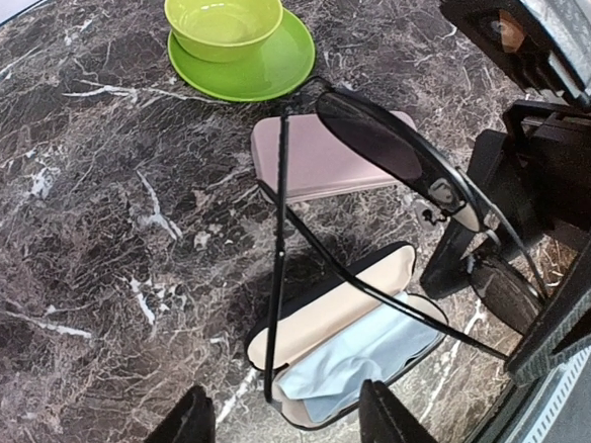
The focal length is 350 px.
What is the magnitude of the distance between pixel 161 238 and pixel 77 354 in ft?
0.401

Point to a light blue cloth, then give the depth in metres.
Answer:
(369, 361), 0.257 metres

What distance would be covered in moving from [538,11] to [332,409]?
256mm

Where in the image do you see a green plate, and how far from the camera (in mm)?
[258, 68], 323 mm

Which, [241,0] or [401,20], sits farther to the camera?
[401,20]

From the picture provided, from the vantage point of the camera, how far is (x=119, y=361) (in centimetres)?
23.7

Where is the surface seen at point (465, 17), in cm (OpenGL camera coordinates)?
(5.3, 6.2, -8.6)

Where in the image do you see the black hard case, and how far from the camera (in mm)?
(334,311), 269 mm

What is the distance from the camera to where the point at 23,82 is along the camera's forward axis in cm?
26.5

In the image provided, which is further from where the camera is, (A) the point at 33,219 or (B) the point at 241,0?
(B) the point at 241,0

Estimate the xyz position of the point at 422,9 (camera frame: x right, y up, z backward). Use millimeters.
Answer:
(196, 319, -436)

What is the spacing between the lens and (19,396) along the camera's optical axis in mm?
202

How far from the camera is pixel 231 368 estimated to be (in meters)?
0.258

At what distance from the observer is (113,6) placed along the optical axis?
31.2cm

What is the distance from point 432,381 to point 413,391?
24 mm

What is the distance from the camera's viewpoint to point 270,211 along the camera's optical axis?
0.979 ft

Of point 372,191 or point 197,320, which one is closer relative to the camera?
point 197,320

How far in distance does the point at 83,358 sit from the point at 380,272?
0.816 ft

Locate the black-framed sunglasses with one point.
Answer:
[390, 144]

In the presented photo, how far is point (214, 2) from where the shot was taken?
31.1 centimetres

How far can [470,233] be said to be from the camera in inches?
5.33
